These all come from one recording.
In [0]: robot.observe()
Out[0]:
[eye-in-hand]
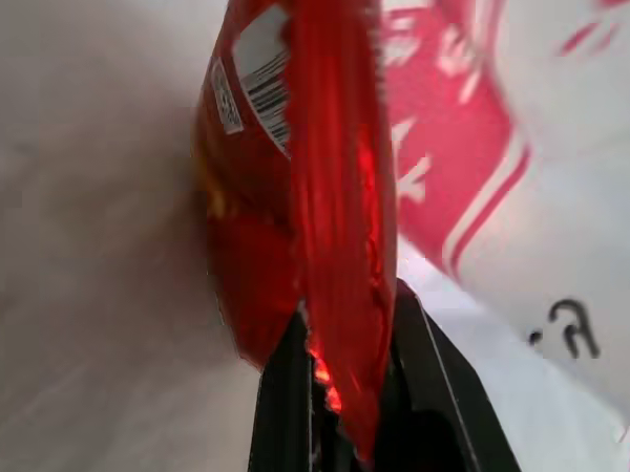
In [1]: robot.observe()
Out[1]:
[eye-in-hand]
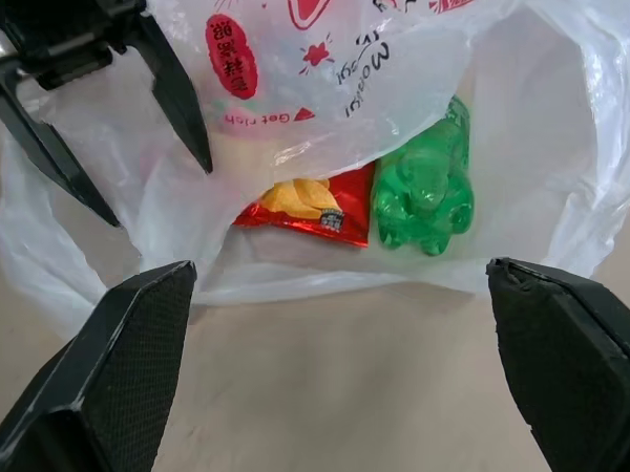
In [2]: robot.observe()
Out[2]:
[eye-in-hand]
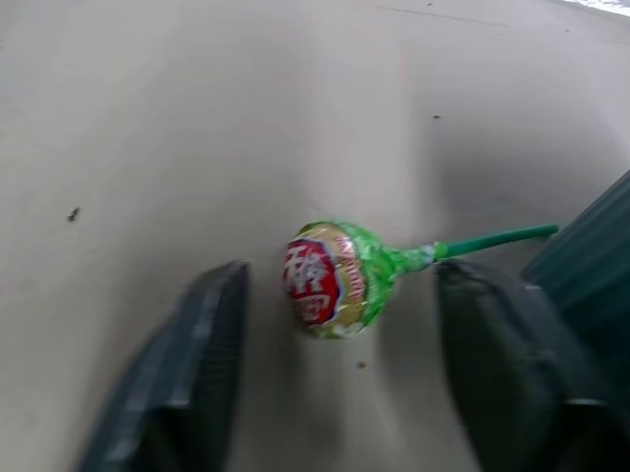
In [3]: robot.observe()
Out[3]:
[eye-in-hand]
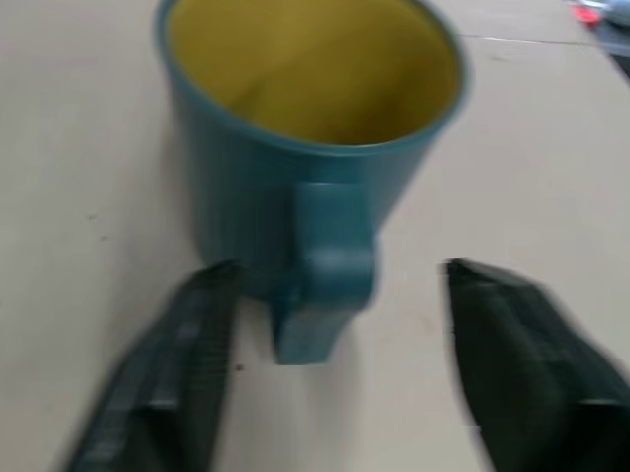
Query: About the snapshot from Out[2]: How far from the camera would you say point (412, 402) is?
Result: Roughly 0.095 meters.
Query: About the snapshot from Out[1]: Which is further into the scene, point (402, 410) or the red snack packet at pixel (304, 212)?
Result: I'd go with the red snack packet at pixel (304, 212).
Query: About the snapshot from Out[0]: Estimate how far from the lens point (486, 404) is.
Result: Depth: 0.064 meters.
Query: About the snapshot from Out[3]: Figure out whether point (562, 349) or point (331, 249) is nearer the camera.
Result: Pretty sure it's point (562, 349).
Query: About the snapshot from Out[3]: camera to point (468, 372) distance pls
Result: Close to 0.080 meters.
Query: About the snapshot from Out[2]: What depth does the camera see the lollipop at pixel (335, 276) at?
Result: 0.093 meters from the camera.
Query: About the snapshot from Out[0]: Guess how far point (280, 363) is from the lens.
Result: Depth: 0.067 meters.
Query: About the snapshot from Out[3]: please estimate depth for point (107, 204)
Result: I'd say 0.163 meters.
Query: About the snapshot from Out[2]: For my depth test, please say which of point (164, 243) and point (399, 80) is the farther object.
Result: It would be point (399, 80).
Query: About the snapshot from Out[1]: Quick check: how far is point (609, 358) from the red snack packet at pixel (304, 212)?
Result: About 0.190 meters.
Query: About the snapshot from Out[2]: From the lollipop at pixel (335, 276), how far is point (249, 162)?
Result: It's about 0.053 meters.
